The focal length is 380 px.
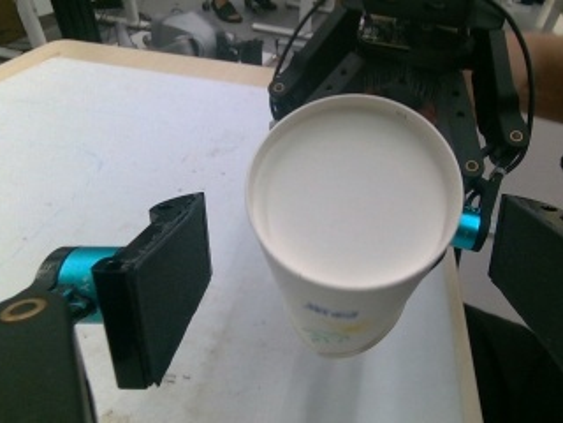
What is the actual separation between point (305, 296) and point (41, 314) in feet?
0.189

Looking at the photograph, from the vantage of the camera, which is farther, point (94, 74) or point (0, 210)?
point (94, 74)

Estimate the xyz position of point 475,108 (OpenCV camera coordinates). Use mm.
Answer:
(88, -47, 166)

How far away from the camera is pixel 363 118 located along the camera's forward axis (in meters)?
0.106

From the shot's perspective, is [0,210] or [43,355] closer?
[43,355]

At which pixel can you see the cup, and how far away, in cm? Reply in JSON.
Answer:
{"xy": [352, 219], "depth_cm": 9.8}

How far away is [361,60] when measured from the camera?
0.549 feet

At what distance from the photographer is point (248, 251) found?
287mm

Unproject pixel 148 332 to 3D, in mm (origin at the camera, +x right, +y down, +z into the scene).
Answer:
(-25, 23, 76)

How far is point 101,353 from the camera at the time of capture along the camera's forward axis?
0.742 ft

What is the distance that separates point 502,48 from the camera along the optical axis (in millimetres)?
152

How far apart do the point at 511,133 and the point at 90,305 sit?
0.159m

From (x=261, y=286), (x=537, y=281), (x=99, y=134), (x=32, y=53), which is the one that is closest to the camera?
(x=537, y=281)

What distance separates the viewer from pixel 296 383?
214mm

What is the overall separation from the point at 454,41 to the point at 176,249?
0.462 ft

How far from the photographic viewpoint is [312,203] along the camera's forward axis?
100mm

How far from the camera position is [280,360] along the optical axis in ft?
0.734

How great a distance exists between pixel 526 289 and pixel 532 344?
0.320m
